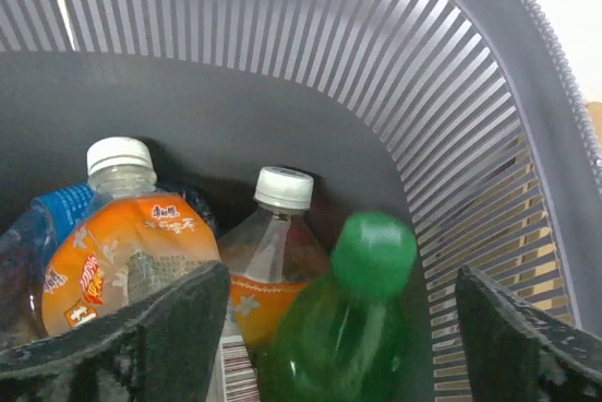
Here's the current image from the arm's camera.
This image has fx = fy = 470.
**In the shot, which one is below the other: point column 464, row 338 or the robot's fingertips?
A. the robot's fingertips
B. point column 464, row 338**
B

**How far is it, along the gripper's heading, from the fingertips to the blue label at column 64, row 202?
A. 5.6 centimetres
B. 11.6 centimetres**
A

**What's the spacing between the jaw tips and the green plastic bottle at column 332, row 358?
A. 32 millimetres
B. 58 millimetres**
B

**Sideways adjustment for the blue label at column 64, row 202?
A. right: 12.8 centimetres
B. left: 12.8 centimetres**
B

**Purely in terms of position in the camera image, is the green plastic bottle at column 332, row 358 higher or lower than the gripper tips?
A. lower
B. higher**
A

